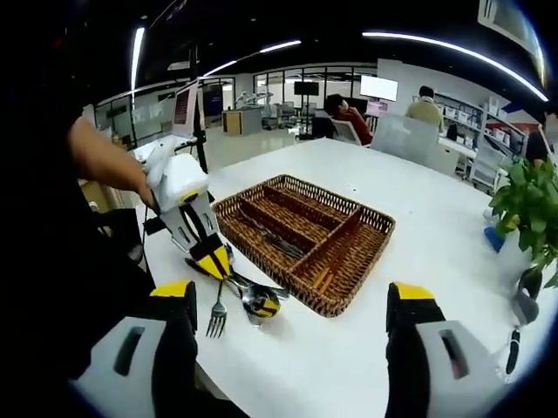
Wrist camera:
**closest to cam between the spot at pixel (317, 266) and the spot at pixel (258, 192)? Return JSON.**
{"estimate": "spot at pixel (317, 266)"}

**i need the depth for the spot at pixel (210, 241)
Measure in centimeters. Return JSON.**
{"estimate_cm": 24.4}

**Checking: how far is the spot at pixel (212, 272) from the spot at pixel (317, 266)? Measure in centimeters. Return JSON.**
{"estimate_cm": 18.6}

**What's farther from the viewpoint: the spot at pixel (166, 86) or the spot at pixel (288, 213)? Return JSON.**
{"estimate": "spot at pixel (166, 86)"}

